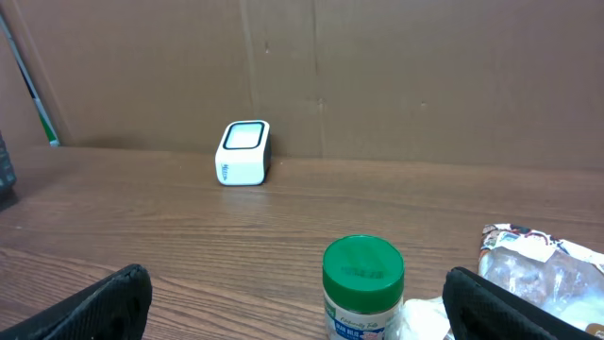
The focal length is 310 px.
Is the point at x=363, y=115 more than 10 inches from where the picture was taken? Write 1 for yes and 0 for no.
1
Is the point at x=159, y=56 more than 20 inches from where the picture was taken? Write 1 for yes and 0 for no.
1
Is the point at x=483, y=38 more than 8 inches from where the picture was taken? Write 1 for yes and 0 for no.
1
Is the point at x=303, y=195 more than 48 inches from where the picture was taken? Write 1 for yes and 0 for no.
0
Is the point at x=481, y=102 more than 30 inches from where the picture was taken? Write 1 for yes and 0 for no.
0
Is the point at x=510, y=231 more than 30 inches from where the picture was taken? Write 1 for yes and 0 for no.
0
